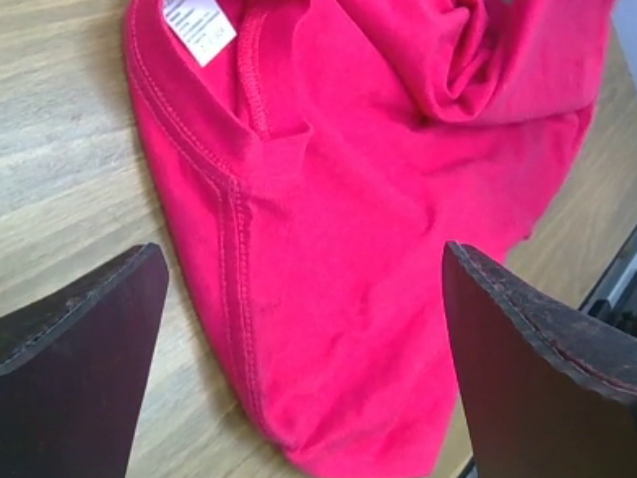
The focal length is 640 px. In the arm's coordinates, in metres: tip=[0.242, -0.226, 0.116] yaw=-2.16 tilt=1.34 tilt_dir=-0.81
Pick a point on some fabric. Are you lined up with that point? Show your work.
Fabric: pixel (385, 112)
Where the gripper would land if it went straight down: (102, 313)
Offset right in the image ≈ 0.140 m
Offset up in the image ≈ 0.123 m
Image right, in the arm's axes = (cos(yaw), sin(yaw)) = (cos(-2.16), sin(-2.16)) = (-0.556, -0.831)
Image up, in the arm's axes = (-sin(yaw), cos(yaw)) = (0.831, -0.556)
Move = offset right × image right + offset up × image up = 0.140 × (-0.556, -0.831) + 0.123 × (0.831, -0.556) = (0.024, -0.185) m
Target = tip + move = (0.242, -0.226) + (0.024, -0.185) = (0.266, -0.411) m
Length of the move = √(0.024² + (-0.185)²) = 0.187 m
Lined up (within 0.02 m)? 0.187 ≥ 0.02, so no
